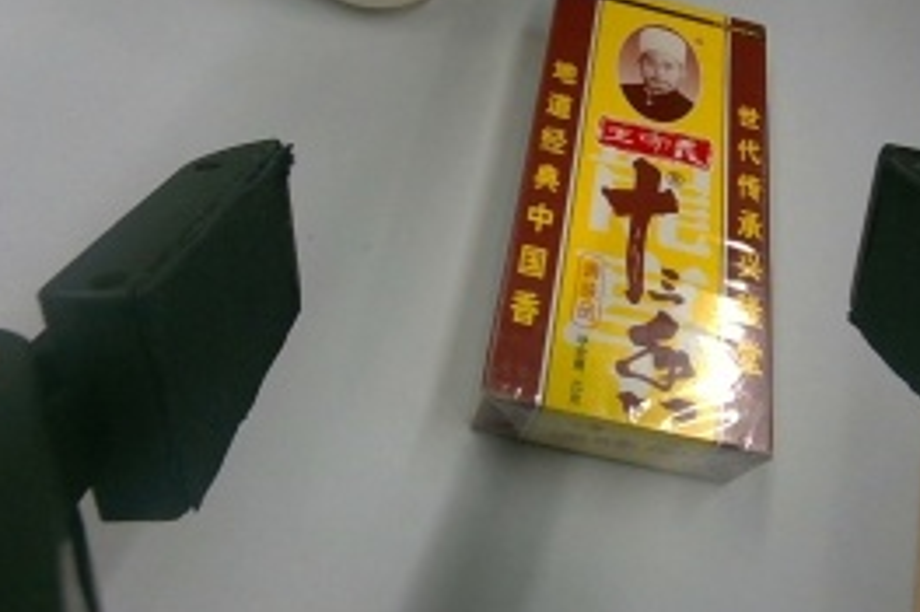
How far into the scene is the seasoning box, counting from the camera?
It's 15.1 cm away.

Grasp planning: width of the seasoning box?
About 5.6 cm, judging by the image.

